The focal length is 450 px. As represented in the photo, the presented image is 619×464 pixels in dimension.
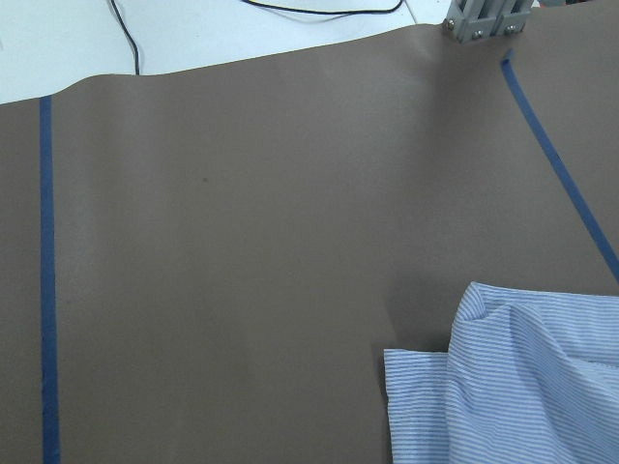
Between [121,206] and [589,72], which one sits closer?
[121,206]

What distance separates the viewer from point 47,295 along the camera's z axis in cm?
31.2

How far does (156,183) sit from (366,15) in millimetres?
386

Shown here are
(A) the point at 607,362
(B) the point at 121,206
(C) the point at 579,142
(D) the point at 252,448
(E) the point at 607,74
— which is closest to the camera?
(D) the point at 252,448

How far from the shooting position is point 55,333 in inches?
11.87

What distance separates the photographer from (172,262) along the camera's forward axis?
323 millimetres

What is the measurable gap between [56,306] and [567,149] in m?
0.408

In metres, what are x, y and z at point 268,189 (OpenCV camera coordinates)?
(-0.032, -0.035, 0.349)

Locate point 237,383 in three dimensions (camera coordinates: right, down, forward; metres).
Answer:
(-0.047, 0.095, 0.289)

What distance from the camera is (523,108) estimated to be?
0.385 m

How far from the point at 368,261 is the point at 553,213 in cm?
14.9

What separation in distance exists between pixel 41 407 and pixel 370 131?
307 millimetres

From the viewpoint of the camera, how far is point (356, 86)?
393mm

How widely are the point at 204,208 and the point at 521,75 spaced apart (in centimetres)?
30.1

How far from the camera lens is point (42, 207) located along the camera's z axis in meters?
0.340

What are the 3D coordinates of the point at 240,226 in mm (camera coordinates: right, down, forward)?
(-52, -6, 336)

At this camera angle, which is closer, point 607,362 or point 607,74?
point 607,362

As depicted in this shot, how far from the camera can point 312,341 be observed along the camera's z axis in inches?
11.83

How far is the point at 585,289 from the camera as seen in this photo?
1.046ft

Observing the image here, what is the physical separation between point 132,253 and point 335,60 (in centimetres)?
24.1

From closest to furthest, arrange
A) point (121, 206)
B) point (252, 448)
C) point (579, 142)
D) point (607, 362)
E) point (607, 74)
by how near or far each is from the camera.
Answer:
point (252, 448)
point (607, 362)
point (121, 206)
point (579, 142)
point (607, 74)

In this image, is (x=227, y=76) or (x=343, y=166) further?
(x=227, y=76)

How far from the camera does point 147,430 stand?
27.6 cm
